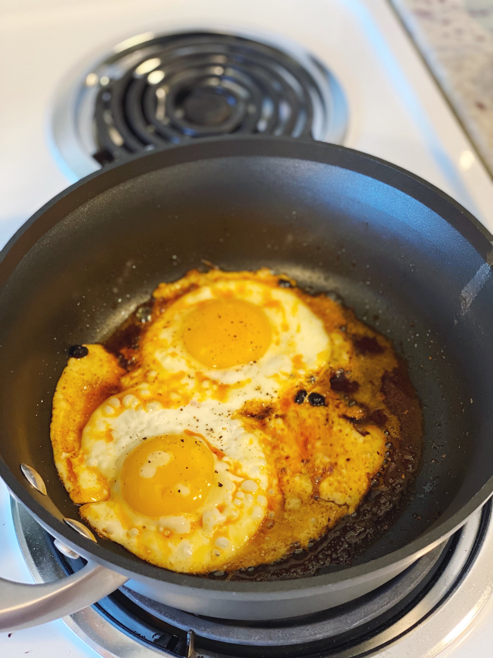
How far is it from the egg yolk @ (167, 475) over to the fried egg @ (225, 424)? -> 0.042 meters
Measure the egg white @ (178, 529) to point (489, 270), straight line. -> 0.175 meters
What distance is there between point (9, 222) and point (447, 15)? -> 0.305 meters
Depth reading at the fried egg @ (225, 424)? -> 0.409 meters
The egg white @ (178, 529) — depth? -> 0.377 meters
